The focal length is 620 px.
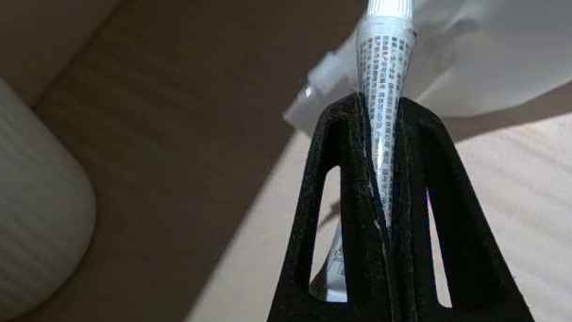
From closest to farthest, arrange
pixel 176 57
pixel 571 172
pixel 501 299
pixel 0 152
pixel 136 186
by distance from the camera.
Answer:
pixel 501 299 < pixel 0 152 < pixel 571 172 < pixel 136 186 < pixel 176 57

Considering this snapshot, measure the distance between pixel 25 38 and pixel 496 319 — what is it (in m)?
0.314

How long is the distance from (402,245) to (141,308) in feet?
0.668

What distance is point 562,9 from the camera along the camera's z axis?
8.84 inches

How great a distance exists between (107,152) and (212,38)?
8.7cm

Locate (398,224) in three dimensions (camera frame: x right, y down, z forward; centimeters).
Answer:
(1.8, 1.0, 9.6)

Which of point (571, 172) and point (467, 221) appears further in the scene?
point (571, 172)

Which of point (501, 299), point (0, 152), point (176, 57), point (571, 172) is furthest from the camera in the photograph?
point (176, 57)

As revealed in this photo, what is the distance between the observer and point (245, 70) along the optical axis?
334mm

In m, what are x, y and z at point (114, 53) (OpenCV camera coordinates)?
(-0.097, -0.062, 0.357)

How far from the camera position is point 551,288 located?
0.243 metres

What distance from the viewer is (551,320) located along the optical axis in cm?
23.7

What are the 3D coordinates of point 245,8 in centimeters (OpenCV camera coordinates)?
(-2.3, -8.9, 35.9)

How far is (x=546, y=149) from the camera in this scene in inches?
10.84

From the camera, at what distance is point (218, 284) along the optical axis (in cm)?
27.2

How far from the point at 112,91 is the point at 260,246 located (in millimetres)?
130

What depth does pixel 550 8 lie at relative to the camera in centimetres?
22.1

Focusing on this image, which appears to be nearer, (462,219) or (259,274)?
(462,219)

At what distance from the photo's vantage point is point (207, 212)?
292 mm

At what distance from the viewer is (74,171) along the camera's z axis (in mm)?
283

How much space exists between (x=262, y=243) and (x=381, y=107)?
17.4 centimetres

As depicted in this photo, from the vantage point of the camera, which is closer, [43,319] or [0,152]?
[0,152]

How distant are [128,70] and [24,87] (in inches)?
2.18
